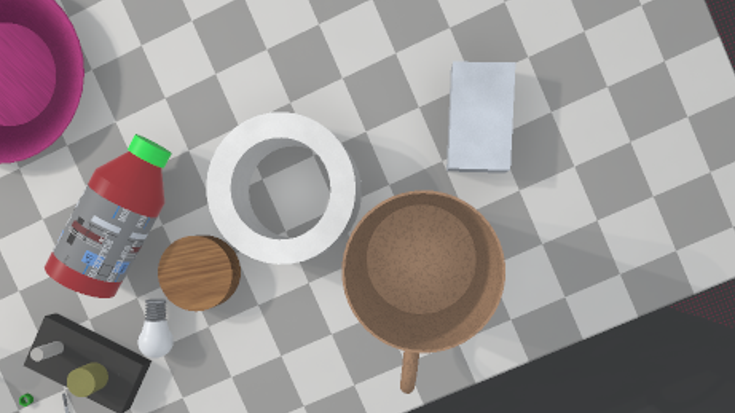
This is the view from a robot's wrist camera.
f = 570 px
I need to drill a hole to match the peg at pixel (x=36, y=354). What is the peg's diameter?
around 11mm
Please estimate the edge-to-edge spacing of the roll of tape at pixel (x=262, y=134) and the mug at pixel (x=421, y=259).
around 15mm
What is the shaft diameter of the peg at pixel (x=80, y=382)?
around 24mm
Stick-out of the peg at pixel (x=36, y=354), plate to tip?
around 27mm
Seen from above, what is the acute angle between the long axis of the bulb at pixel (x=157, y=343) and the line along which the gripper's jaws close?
around 88°
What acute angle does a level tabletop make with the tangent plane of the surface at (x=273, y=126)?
around 0°
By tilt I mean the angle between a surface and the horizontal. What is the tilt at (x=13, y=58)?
around 0°
